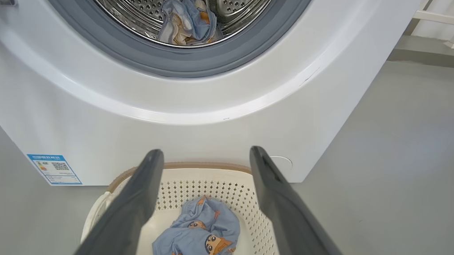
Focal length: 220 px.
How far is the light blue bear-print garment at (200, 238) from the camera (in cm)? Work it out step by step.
Real size ≈ 14.3 cm
Edges: (157, 238), (237, 238)
Apparent size = 237 - 157 = 80 px
Distance from the camera = focal length · real size / apparent size = 220 · 14.3 / 80 = 39.3 cm
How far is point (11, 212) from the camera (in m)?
0.424
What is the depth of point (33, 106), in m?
0.305
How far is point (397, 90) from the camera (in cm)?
85.6
